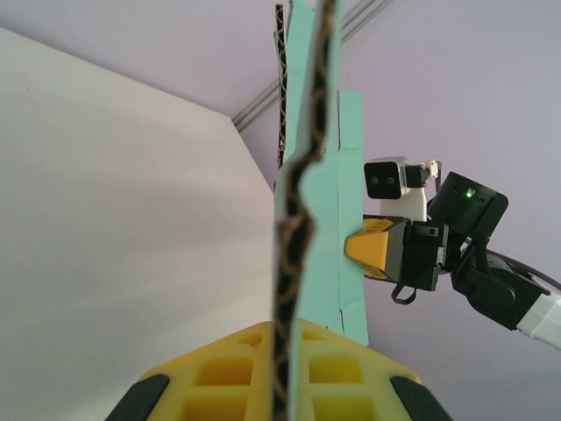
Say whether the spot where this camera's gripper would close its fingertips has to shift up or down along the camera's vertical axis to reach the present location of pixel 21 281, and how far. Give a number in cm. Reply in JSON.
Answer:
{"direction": "down", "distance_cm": 2.8}

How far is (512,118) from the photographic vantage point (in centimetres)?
68.1

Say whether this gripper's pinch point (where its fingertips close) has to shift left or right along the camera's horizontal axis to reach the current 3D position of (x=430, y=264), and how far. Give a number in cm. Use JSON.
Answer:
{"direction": "right", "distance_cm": 13.7}

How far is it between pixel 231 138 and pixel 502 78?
0.588 m

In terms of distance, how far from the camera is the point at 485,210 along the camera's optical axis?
35.7 cm

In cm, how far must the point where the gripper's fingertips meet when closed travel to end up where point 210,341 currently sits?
36.8

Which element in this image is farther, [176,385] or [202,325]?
[202,325]

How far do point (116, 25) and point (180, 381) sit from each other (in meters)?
0.610

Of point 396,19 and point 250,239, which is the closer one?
point 250,239

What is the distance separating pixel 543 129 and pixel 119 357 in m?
0.805

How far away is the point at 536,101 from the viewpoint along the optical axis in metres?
0.661

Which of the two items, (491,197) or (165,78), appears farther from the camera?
(165,78)

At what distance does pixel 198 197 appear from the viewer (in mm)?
580

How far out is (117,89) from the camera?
57.1cm

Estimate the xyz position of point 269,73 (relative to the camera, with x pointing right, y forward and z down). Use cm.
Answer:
(-1.9, 80.9, -32.4)

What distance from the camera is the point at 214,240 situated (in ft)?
1.801

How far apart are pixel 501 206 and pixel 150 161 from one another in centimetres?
47.2

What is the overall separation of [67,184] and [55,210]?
4.3 cm

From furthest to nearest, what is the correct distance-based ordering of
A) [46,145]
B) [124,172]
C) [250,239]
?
[250,239] → [124,172] → [46,145]

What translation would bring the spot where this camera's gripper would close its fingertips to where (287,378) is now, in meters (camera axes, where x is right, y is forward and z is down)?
(0.000, -0.030, -0.004)

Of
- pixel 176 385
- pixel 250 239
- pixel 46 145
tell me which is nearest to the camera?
pixel 176 385

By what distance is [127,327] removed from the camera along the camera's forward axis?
35.1 cm

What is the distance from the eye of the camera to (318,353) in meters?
0.071

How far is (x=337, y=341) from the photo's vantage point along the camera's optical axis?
7.7 centimetres

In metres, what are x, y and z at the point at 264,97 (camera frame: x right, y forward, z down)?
(-0.034, 0.883, -0.289)

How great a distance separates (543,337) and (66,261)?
47.7 centimetres

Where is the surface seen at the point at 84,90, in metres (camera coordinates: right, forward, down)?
(-0.285, 0.502, -0.176)
